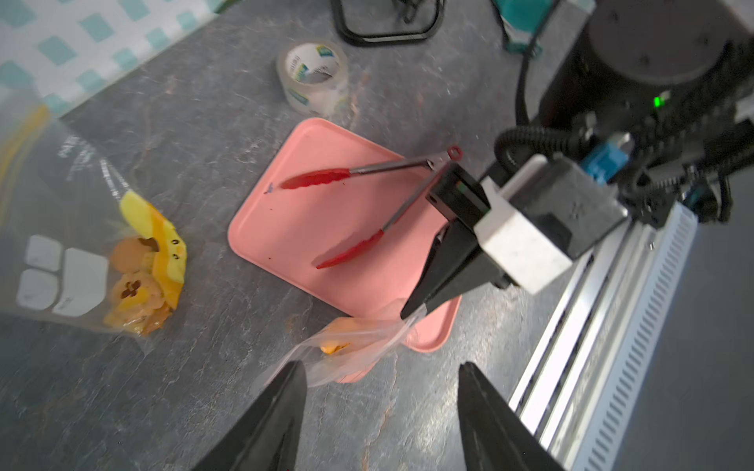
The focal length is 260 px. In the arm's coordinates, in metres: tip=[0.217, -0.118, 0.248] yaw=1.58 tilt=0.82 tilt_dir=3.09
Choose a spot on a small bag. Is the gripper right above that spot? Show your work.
Small bag: pixel (350, 346)
Going straight down, the gripper lands at: (371, 354)
Gap right in the picture ≈ -0.015 m
Gap up in the picture ≈ 0.005 m
Picture right, in the arm's axes = (cos(yaw), sin(yaw)) = (cos(1.58), sin(1.58)) = (-0.009, 1.000)
Picture up, in the arm's axes = (-sin(yaw), cos(yaw)) = (-1.000, -0.009)
Move = gap right × picture right + gap up × picture up = -0.015 × (-0.009, 1.000) + 0.005 × (-1.000, -0.009) = (-0.005, -0.015) m
Goal = tip + move = (0.217, -0.118) + (-0.005, -0.015) = (0.212, -0.133) m
Distance to move = √((-0.005)² + (-0.015)²) = 0.016 m
Lined up (within 0.02 m)? 0.016 < 0.02, so yes
